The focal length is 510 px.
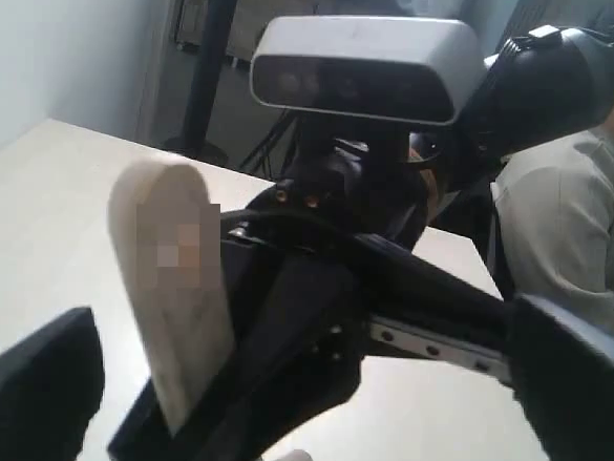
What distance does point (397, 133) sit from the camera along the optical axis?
0.624 feet

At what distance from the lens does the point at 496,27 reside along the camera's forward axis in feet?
10.762

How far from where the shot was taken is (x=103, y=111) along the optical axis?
1016 mm

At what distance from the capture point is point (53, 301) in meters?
0.467

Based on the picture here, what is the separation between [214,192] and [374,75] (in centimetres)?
57.8

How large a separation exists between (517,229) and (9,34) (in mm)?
777

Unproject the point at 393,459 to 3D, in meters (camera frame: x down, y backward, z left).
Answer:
(0.188, -0.442, -0.071)

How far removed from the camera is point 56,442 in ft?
0.329

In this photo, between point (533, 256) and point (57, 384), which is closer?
point (57, 384)

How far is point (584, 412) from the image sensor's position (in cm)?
9.5

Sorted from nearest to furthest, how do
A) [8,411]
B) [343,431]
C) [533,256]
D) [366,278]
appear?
[8,411], [366,278], [343,431], [533,256]

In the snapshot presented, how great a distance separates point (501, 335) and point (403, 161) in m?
0.080

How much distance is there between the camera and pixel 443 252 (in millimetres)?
797

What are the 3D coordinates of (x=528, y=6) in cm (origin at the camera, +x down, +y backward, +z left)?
(-138.5, -317.3, -137.0)

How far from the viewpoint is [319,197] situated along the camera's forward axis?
0.178m

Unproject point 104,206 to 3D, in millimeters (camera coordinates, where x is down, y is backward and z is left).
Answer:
(-29, -620, 244)

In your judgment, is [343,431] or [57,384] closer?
[57,384]

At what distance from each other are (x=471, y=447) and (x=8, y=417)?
0.472 metres

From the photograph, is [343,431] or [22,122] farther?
[22,122]

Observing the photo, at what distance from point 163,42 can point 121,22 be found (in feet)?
0.825

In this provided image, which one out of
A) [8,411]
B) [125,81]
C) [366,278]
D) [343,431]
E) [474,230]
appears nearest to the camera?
[8,411]

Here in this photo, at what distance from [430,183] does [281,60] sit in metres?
0.082

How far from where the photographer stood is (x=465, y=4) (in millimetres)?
3335
